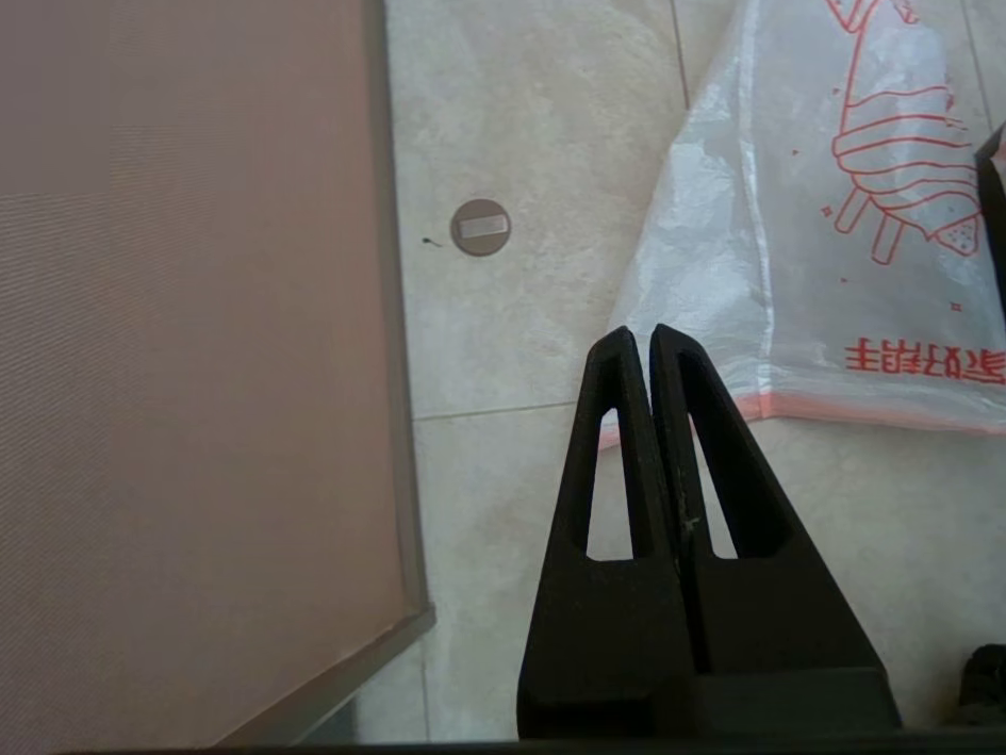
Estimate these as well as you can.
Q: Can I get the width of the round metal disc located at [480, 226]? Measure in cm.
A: 5.9
